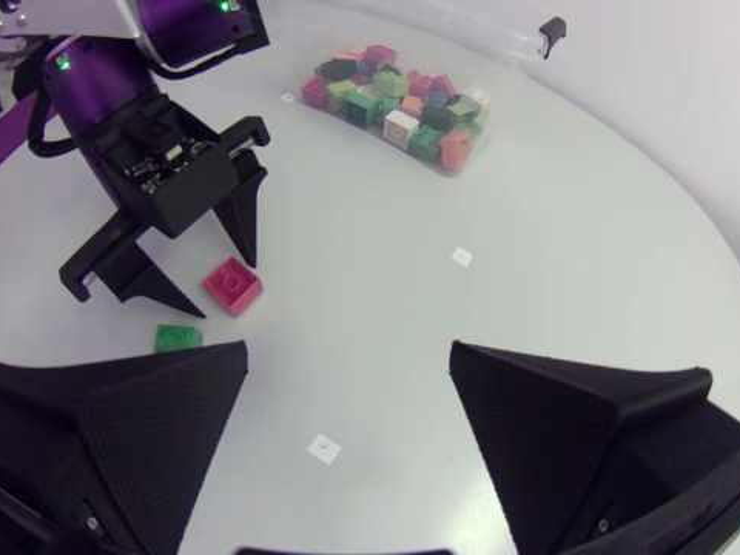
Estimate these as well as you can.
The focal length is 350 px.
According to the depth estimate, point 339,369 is 0.245 m from the camera.
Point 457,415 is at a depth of 0.237 m.
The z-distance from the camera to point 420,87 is 0.279 m.
